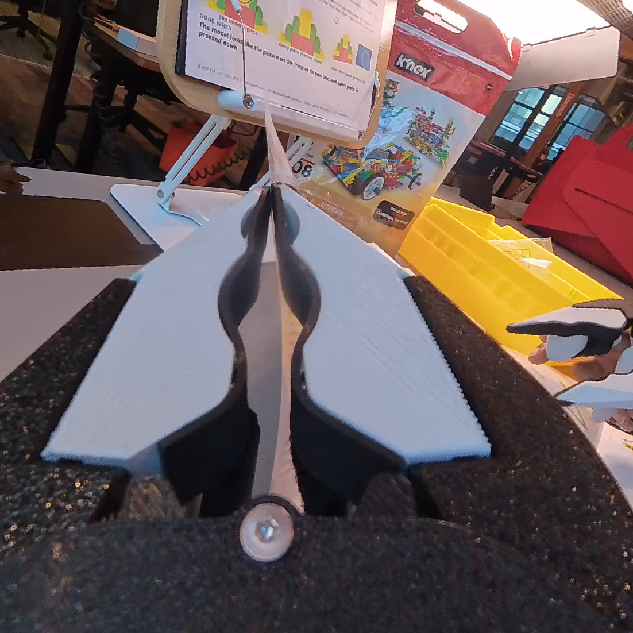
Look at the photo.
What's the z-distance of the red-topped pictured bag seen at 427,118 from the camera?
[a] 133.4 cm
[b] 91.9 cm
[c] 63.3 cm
c
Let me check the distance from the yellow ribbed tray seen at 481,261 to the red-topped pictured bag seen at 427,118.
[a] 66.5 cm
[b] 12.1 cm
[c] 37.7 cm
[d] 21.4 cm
d
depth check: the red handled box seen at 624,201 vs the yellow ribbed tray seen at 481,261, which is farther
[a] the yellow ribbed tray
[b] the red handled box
b
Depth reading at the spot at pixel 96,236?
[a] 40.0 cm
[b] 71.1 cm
a
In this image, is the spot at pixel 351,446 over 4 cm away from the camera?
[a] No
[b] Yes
b
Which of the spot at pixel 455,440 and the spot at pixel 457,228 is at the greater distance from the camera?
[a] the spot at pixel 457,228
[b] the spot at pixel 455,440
a
